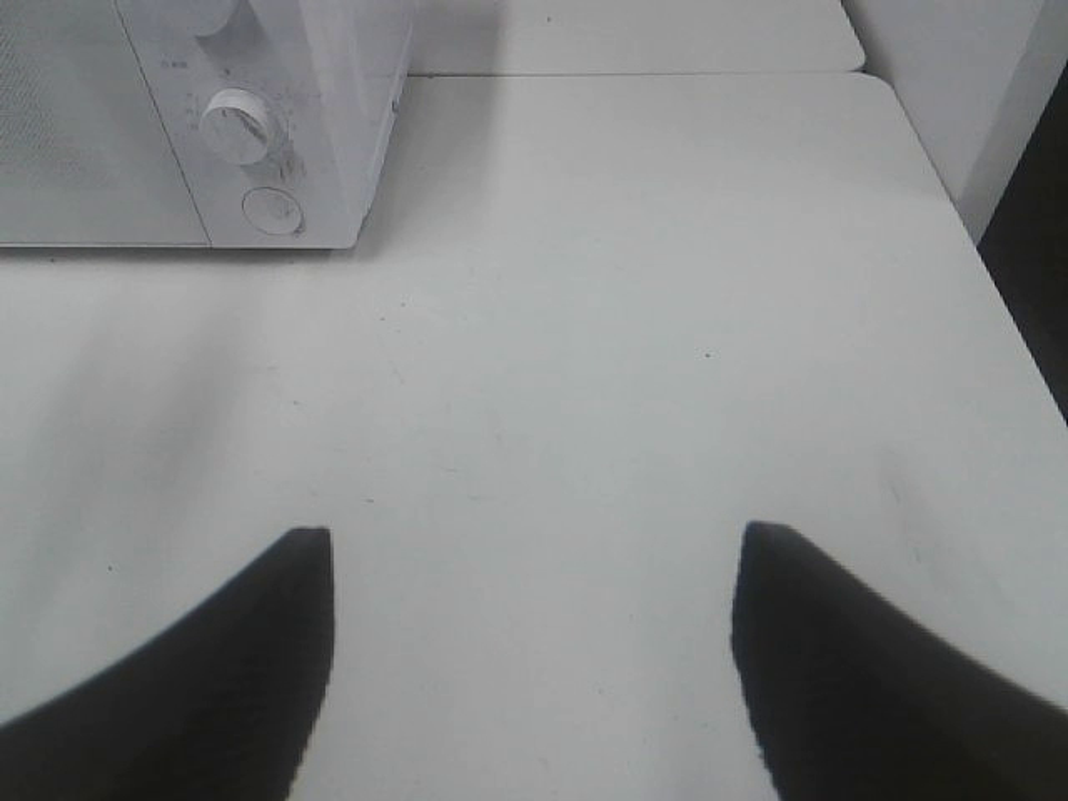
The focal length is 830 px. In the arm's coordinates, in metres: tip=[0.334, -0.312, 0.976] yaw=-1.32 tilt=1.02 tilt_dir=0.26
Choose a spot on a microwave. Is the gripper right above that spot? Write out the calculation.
Microwave: pixel (172, 124)
Where the gripper would land: below the picture
Gap right in the picture ≈ -0.198 m
Gap up in the picture ≈ 0.349 m
Picture right, in the arm's axes = (cos(yaw), sin(yaw)) = (cos(-1.32), sin(-1.32)) = (0.248, -0.969)
Picture up, in the arm's axes = (-sin(yaw), cos(yaw)) = (0.969, 0.248)
Move = gap right × picture right + gap up × picture up = -0.198 × (0.248, -0.969) + 0.349 × (0.969, 0.248) = (0.289, 0.278) m
Goal = tip + move = (0.334, -0.312) + (0.289, 0.278) = (0.623, -0.034) m
Distance to move = √(0.289² + 0.278²) = 0.401 m
Lined up (within 0.02 m)? 0.401 ≥ 0.02, so no
